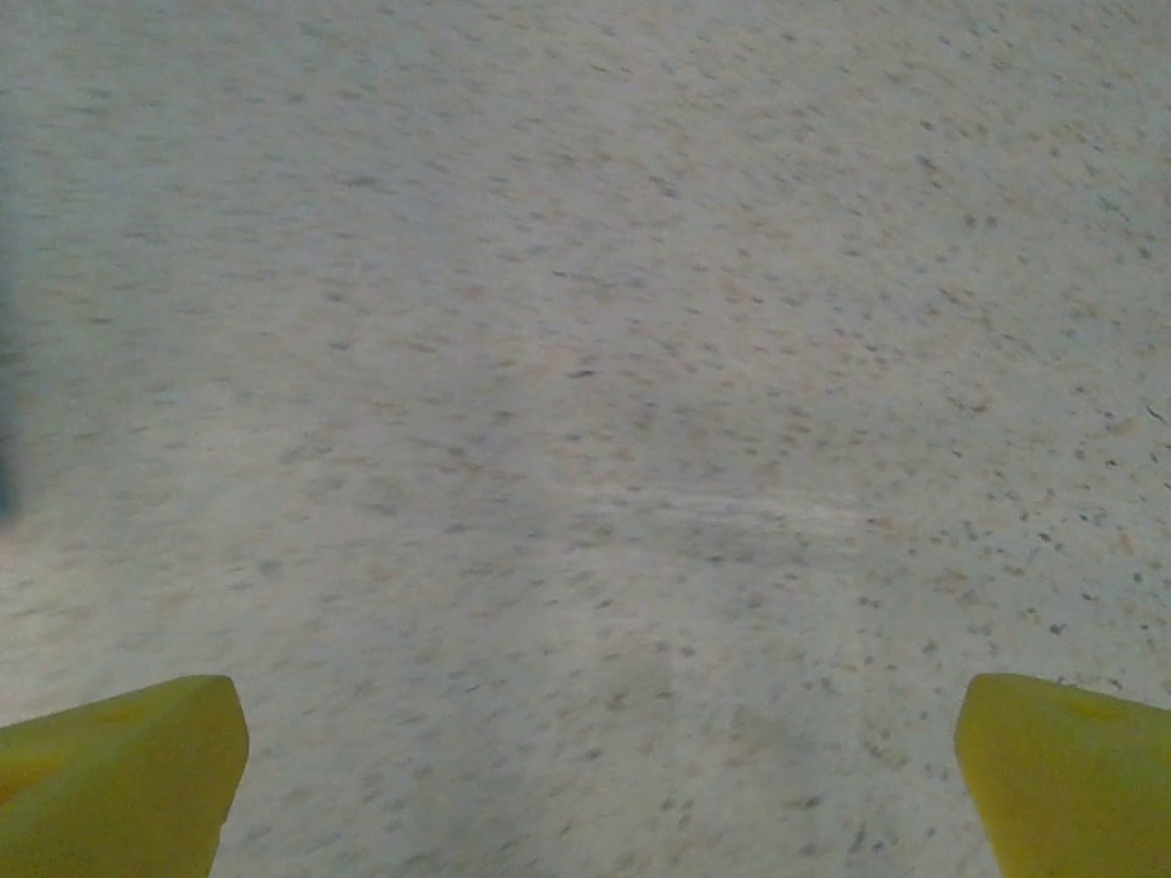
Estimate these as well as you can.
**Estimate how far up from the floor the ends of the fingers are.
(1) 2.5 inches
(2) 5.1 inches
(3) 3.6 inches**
(3)

